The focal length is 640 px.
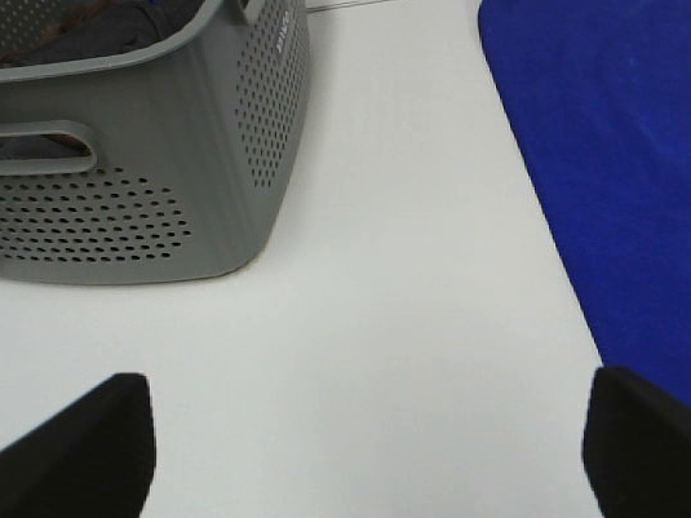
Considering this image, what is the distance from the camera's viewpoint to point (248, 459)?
378 millimetres

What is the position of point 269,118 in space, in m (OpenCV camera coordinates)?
(-0.055, -0.101, 0.459)

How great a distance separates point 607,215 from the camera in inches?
18.19

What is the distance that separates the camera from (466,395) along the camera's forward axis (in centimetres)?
38.6

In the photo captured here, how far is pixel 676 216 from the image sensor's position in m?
0.453

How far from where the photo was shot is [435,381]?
395mm

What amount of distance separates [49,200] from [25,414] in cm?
13.6

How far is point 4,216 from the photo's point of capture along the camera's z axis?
0.412 metres

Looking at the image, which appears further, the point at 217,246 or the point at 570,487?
the point at 217,246

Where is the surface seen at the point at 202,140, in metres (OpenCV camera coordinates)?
(-0.083, -0.069, 0.371)

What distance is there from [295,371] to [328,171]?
0.187m

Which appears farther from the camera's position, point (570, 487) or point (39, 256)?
point (39, 256)

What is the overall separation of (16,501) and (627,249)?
1.419 feet

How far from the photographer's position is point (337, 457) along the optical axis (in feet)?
1.219

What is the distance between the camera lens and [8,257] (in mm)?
454

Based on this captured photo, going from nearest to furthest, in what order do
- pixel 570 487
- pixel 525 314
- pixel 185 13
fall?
pixel 570 487 < pixel 525 314 < pixel 185 13

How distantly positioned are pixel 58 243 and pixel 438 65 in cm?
37.3

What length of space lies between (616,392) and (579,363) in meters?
0.303

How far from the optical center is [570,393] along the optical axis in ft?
1.243

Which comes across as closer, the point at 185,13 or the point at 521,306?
the point at 521,306

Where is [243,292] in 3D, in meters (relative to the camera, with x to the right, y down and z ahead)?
(-0.072, 0.024, 0.456)

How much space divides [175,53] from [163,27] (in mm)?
284

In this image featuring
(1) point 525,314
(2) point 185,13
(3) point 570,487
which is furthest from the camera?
(2) point 185,13
